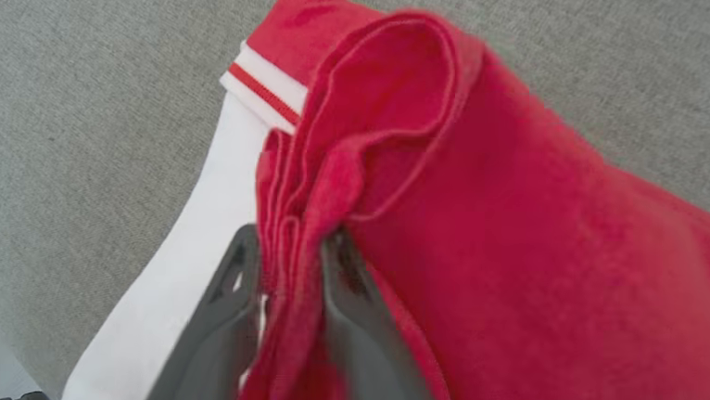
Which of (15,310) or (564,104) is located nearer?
(564,104)

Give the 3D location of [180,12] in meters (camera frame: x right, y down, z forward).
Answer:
(-0.066, -0.071, 0.166)

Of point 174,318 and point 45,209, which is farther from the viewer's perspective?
point 45,209

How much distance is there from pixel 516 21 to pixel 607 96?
33 mm

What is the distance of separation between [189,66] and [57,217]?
3.18 inches

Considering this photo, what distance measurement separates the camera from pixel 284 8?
0.136 meters

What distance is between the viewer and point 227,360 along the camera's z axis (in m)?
0.065

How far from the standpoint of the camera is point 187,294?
12.8 cm

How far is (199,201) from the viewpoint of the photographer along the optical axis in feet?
0.452

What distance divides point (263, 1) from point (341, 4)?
1.56 inches

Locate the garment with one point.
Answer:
(548, 273)

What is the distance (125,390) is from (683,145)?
0.164m

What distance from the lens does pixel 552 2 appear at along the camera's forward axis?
13.9 centimetres

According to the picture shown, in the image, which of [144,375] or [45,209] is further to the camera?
[45,209]

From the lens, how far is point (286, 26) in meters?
0.134

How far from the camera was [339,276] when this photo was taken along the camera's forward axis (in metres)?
0.083

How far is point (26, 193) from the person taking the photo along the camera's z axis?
0.175 metres

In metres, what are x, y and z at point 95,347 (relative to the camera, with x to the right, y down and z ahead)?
(-0.078, 0.044, 0.129)
